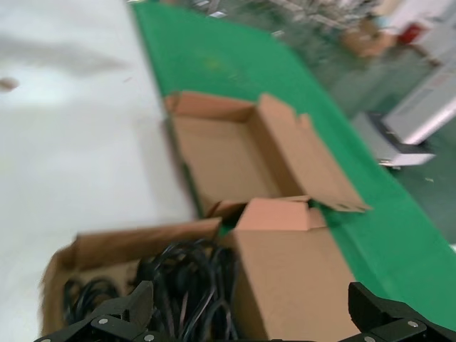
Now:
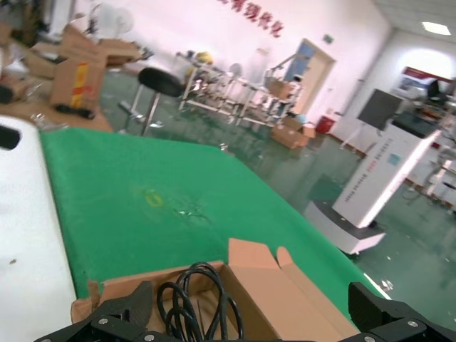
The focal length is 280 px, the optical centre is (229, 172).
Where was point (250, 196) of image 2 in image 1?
[290, 77]
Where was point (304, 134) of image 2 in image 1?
[379, 41]
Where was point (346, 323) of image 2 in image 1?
[336, 168]
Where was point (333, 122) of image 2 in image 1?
[424, 30]
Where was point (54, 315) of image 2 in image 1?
[152, 109]
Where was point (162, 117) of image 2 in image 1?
[228, 6]
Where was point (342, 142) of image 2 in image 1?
[423, 56]
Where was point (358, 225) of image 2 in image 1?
[406, 141]
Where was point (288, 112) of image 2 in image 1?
[368, 12]
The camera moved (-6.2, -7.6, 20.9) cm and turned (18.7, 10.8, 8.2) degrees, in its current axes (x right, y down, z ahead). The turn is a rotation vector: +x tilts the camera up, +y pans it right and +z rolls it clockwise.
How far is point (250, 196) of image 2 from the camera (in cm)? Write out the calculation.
In image 1: (290, 77)
Lens distortion: small
With the camera's turn undone = (290, 77) rotated by (-18.7, -10.8, -8.2) degrees = (227, 169)
Parallax in y = 169 - 196 = -27 px
Pixels from centre = 169 - 172 = -3 px
Depth = (focal length * move down - pixels from centre * move ahead) / parallax = (280 * (-7.6) - (-3) * 20.9) / (-27) = (-2128 - (-62.7)) / (-27) = -2065.3 / (-27) = 76.5 cm
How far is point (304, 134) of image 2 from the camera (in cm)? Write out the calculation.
In image 1: (379, 41)
Lens distortion: small
With the camera's turn undone = (379, 41) rotated by (-18.7, -10.8, -8.2) degrees = (296, 133)
Parallax in x = 296 - 304 = -8 px, too small to triangulate
Depth: about 512.5 cm
